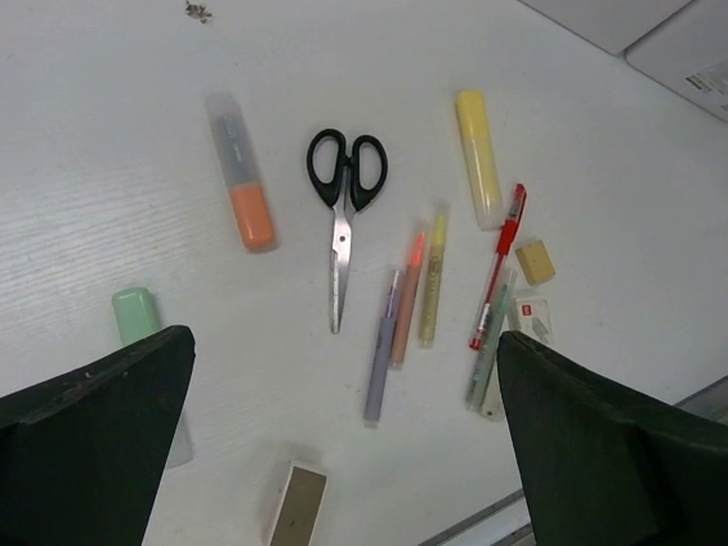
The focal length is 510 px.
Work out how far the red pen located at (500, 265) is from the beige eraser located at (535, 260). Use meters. 0.030 meters
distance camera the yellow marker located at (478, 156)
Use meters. 0.419 meters
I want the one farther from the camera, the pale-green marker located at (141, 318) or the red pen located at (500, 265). The red pen
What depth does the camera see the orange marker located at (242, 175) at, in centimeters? 36.0 centimeters
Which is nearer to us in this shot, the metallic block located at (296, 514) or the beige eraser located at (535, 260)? The metallic block
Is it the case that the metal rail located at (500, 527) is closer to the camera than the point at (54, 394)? No
